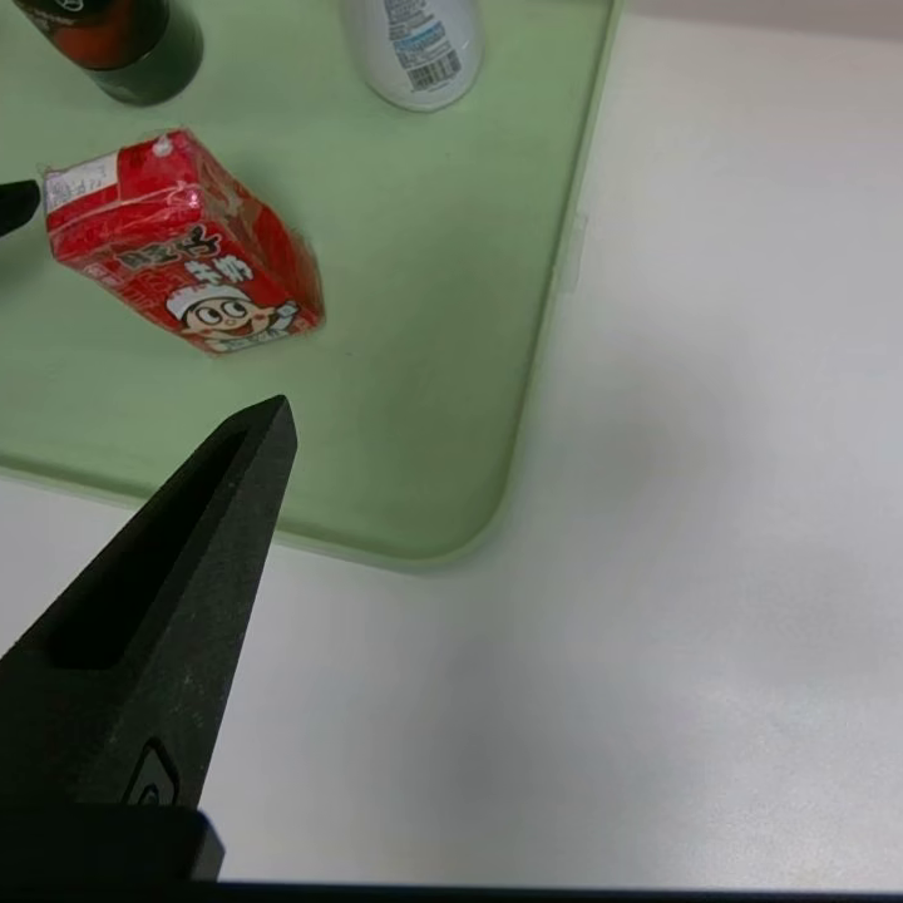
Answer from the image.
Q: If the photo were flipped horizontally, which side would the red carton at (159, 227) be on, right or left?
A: right
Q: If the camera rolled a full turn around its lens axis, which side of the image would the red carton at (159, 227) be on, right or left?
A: left
